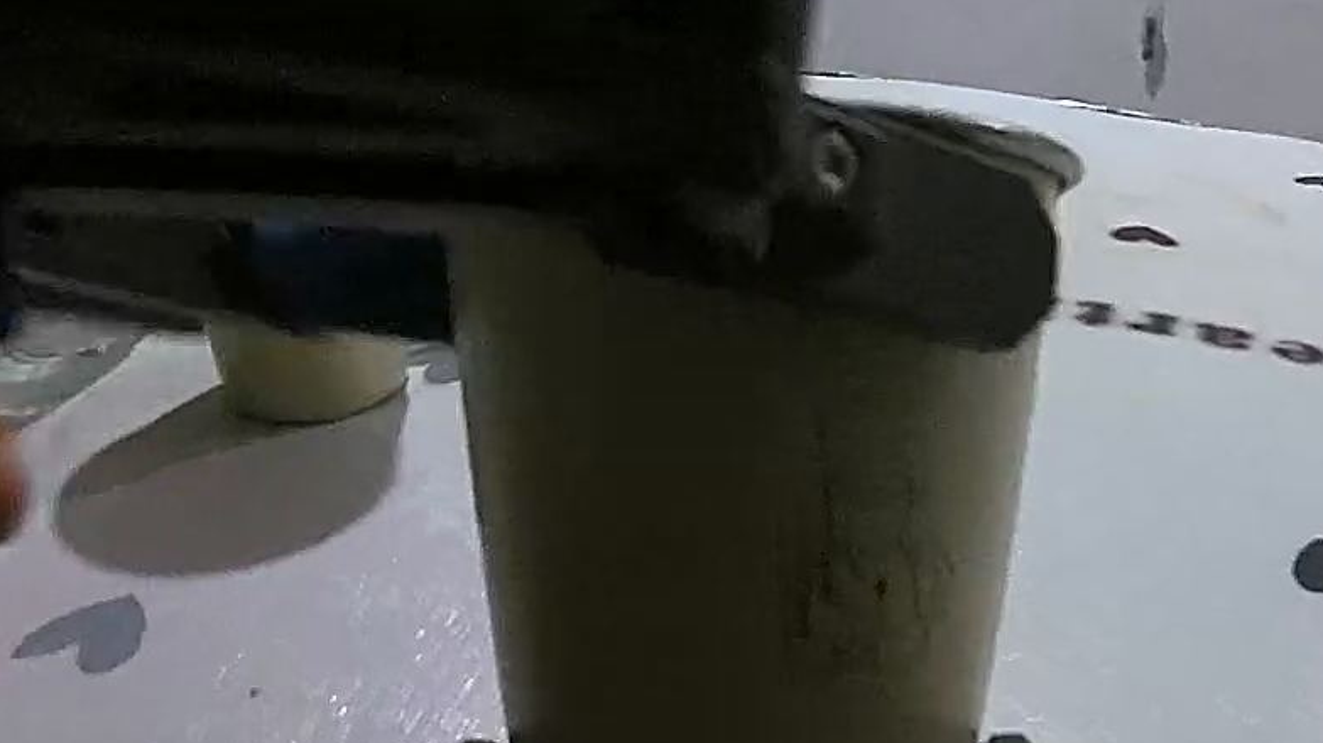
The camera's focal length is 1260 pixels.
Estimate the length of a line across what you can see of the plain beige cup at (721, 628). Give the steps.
True size: about 4.9 cm
Edge pixels: (490, 593), (989, 670)
Apparent size = sqrt((989 - 490)^2 + (670 - 593)^2) = 505 px
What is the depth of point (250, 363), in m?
0.323
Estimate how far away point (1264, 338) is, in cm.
40.4
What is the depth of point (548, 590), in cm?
11.5
